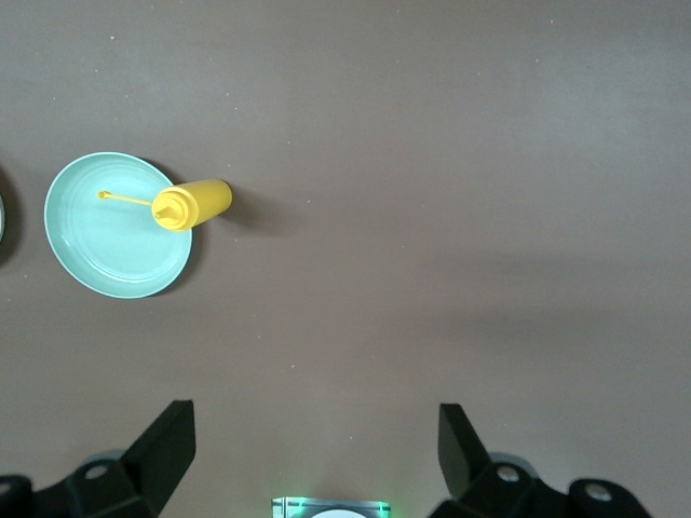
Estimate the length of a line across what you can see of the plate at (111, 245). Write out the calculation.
Physical size ~ 20.0 cm
Edges: (86, 155), (145, 296)
Size in the image = sqrt((145 - 86)**2 + (296 - 155)**2) = 153 px
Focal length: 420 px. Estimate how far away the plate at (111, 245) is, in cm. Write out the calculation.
Depth = focal length * physical size / size in the image = 420 * 20.0 / 153 = 54.9 cm
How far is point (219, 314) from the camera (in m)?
0.60
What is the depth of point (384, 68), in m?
0.52
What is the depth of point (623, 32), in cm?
50.1
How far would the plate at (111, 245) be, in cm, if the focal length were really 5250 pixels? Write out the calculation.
Depth = focal length * physical size / size in the image = 5250 * 20.0 / 153 = 686.3 cm
